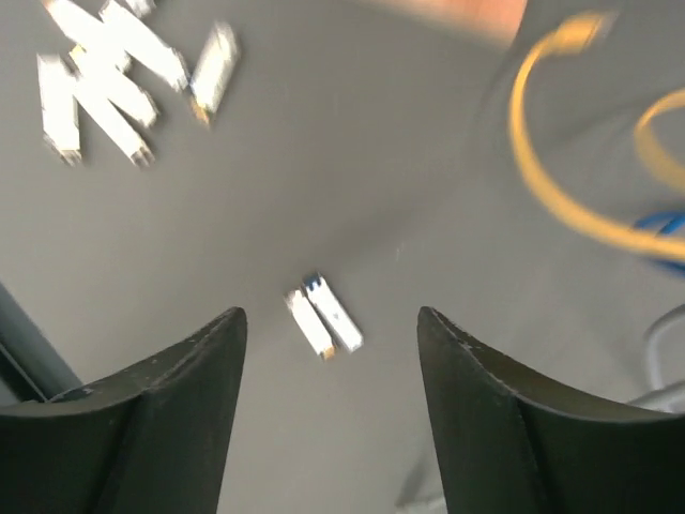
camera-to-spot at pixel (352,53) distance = 27.8 cm.
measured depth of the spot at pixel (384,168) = 29.2 cm.
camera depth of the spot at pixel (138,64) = 26.4 cm.
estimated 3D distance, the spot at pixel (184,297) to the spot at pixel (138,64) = 15.4 cm.
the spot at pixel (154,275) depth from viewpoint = 28.7 cm.
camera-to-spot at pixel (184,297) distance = 29.1 cm.
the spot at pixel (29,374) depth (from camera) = 29.3 cm.
